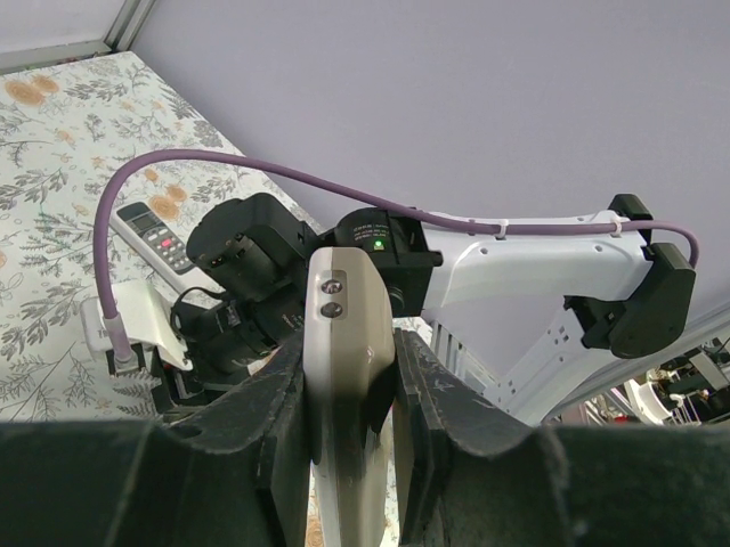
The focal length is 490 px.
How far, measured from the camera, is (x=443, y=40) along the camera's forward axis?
0.718m

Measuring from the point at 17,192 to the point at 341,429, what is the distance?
1.766 ft

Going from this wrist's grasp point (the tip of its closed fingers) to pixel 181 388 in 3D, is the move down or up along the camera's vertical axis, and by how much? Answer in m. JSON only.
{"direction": "down", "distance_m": 0.065}

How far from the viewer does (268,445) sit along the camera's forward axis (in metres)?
0.067

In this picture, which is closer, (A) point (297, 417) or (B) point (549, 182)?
(A) point (297, 417)

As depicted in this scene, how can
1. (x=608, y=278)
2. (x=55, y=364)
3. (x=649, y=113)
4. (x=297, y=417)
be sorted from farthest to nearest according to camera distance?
(x=649, y=113), (x=55, y=364), (x=608, y=278), (x=297, y=417)

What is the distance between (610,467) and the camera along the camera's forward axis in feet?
0.106

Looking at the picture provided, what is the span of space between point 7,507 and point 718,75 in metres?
0.857

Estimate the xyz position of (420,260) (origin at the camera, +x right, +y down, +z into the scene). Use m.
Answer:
(0.039, -0.009, 0.347)

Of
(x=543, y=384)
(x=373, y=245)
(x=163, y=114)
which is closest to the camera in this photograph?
(x=373, y=245)

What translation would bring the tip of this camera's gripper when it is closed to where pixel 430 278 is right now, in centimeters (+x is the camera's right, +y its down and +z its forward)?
(4.9, -1.7, 20.4)

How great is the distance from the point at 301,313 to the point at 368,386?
26.3 centimetres

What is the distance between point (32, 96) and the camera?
591mm

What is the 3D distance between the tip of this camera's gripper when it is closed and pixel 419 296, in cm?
21.8

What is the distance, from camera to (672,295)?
38.8 cm

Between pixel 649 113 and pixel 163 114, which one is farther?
pixel 163 114

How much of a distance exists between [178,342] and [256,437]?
1.080 feet

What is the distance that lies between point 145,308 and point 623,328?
0.382 meters

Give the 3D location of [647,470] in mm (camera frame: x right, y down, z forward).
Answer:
(19, 13, 32)

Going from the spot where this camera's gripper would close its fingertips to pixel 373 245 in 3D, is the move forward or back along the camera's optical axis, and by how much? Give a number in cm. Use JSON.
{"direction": "forward", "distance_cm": 20.2}

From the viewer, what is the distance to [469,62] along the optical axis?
0.724m

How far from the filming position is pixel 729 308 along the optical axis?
0.769 m

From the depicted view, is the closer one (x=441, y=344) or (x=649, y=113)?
(x=649, y=113)

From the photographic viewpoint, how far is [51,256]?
0.484m

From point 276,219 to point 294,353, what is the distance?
0.728 feet

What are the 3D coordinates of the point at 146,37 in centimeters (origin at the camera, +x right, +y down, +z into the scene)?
(-35.8, -38.7, 80.1)

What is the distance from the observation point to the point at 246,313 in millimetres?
371
